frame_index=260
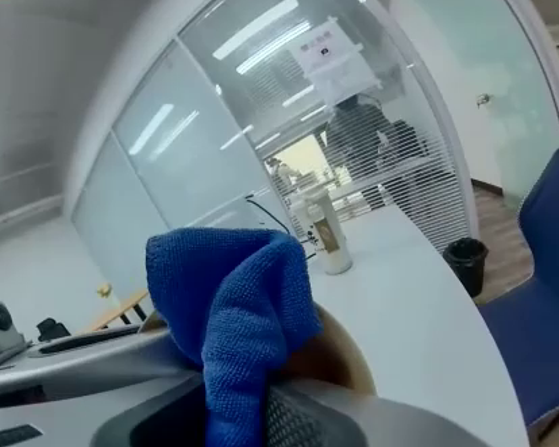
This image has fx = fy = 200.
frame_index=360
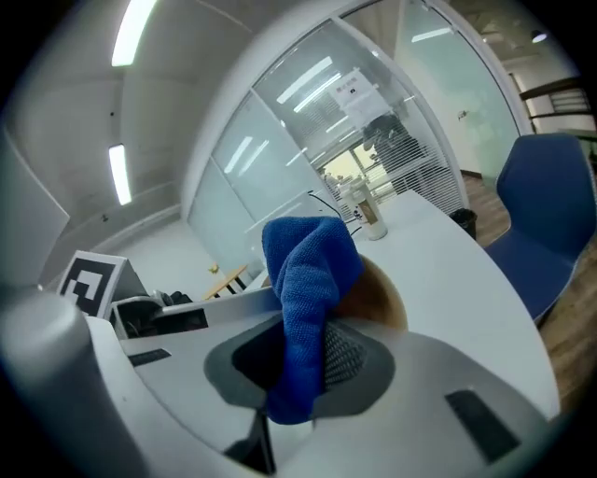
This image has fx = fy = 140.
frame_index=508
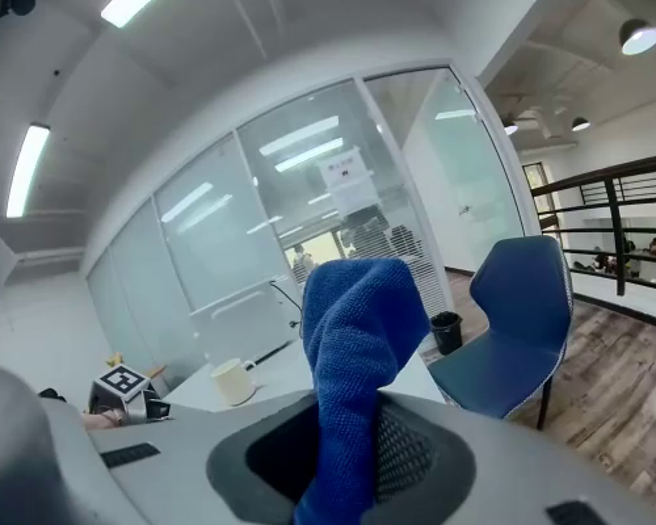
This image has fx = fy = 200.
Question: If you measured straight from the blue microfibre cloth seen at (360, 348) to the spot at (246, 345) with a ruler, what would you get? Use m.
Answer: 0.65m.

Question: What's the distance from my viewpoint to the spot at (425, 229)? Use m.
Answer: 1.37m.

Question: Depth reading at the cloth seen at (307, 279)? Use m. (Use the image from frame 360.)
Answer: 0.08m.

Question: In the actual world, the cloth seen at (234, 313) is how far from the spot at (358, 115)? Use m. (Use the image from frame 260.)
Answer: 1.31m.

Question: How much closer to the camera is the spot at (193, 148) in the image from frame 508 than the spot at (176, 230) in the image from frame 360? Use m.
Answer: 1.14m.

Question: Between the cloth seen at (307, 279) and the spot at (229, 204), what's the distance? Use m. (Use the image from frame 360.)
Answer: 2.24m.

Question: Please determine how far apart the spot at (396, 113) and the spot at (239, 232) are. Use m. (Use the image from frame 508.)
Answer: 2.84m.

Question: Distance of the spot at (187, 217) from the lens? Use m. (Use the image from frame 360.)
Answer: 2.77m.

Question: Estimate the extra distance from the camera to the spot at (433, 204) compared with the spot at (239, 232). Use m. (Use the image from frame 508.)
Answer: 1.06m.

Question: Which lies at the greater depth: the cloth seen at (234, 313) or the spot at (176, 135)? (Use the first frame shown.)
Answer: The spot at (176, 135).

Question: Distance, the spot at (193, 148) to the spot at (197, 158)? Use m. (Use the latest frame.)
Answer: 0.13m.

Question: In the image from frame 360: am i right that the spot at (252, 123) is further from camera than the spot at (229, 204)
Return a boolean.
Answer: False

